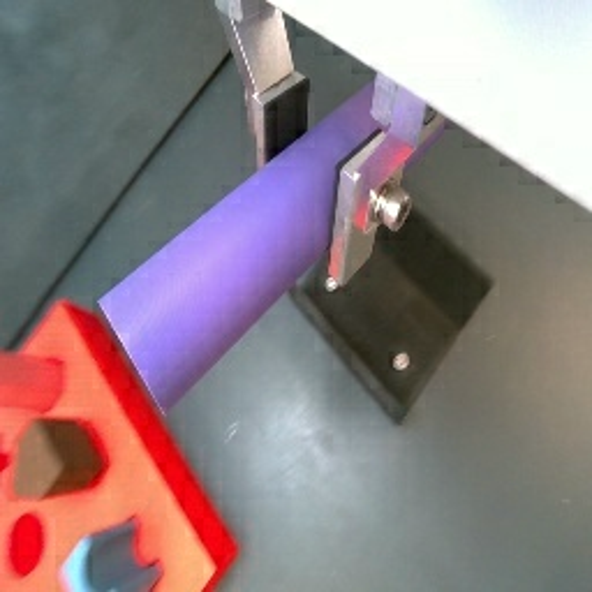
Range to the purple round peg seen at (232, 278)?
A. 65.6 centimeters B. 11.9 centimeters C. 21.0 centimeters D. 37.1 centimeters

B

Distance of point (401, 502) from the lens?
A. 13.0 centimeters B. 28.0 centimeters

B

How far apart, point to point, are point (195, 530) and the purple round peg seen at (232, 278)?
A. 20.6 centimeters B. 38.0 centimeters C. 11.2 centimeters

A

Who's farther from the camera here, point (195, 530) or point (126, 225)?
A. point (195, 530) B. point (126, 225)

B

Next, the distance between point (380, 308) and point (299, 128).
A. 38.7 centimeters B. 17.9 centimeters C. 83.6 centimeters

B

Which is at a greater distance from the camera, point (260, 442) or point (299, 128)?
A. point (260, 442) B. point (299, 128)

A

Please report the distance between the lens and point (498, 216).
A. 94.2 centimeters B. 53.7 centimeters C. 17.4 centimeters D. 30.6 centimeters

D

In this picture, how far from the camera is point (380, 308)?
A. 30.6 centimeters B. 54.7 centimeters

A

